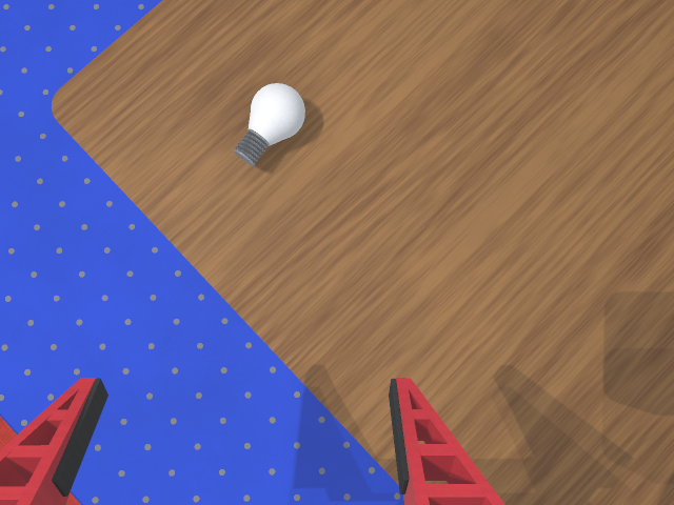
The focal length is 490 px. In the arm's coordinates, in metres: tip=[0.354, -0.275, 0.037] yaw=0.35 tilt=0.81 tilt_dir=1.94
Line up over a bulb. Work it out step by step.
Bulb: pixel (271, 120)
Going straight down, the gripper lands at: (284, 353)
Gap right in the picture ~ -0.005 m
Gap up in the picture ~ 0.102 m
Picture right, in the arm's axes = (cos(yaw), sin(yaw)) = (cos(0.35), sin(0.35)) = (0.939, 0.343)
Picture up, in the arm's axes = (-sin(yaw), cos(yaw)) = (-0.343, 0.939)
Move = gap right * picture right + gap up * picture up = -0.005 * (0.939, 0.343) + 0.102 * (-0.343, 0.939) = (-0.040, 0.094) m
Target = tip + move = (0.354, -0.275) + (-0.040, 0.094) = (0.314, -0.181) m
Length of the move = sqrt((-0.040)**2 + 0.094**2) = 0.102 m
Lined up already (within 0.02 m)? 0.102 >= 0.02, so no
